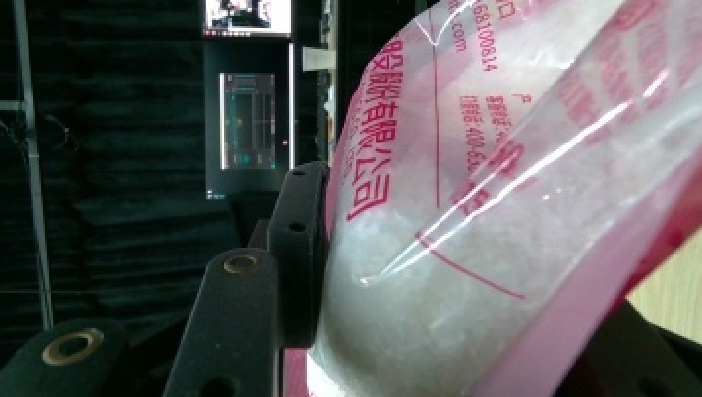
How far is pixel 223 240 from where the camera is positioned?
2.014 m

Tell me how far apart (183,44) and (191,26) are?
0.281ft

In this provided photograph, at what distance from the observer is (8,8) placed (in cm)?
182.0

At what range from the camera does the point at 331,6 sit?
52.20 inches

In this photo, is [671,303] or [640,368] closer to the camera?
[640,368]

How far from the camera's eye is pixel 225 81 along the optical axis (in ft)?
5.640

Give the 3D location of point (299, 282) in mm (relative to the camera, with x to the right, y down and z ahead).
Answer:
(-10, 16, 82)

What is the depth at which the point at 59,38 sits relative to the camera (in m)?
1.852

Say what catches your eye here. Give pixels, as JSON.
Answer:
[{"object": "clear plastic bag", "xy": [526, 209]}]

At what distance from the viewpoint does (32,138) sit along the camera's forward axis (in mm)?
1906

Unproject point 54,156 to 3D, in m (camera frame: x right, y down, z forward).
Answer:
(-1.348, -0.192, 1.927)

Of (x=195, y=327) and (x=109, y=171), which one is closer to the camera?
(x=195, y=327)

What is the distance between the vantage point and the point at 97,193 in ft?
6.432

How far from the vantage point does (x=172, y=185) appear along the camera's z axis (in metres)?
1.960

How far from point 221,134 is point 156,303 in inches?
36.39

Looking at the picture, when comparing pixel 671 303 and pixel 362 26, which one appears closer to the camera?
pixel 671 303

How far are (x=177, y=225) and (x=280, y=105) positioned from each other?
30.37 inches

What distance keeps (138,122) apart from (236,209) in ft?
2.091
